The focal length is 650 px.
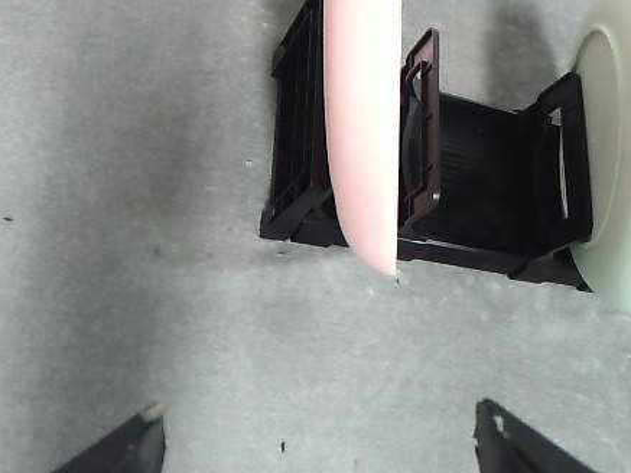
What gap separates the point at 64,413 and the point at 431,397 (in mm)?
205

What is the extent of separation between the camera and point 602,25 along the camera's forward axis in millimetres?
354

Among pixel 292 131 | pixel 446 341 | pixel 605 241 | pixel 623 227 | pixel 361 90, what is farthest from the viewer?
pixel 446 341

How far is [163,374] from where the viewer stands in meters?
0.337

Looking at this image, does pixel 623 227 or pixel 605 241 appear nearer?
pixel 623 227

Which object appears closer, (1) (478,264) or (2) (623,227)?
(2) (623,227)

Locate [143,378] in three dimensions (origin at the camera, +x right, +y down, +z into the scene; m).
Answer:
(-0.088, 0.073, 0.333)

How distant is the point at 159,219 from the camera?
0.362 metres

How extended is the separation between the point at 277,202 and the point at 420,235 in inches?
3.63

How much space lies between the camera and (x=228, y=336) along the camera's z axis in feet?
1.168

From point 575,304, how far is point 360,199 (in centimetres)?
25.9

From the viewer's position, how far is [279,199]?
1.172 feet

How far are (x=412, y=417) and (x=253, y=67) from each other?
23.5cm

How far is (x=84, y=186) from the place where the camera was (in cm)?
35.2

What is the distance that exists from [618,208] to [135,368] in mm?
255

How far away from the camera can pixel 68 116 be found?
14.22 inches

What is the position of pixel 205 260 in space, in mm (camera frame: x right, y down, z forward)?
(-61, 13, 365)

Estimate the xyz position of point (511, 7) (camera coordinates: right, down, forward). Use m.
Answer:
(0.152, -0.178, 0.519)

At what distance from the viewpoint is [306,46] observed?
36.5cm

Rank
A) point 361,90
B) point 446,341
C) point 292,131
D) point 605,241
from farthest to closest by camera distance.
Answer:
point 446,341
point 292,131
point 605,241
point 361,90

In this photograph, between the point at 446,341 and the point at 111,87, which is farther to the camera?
the point at 446,341

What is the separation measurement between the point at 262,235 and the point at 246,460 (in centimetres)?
12.4

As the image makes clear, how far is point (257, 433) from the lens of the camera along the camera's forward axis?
0.346 m
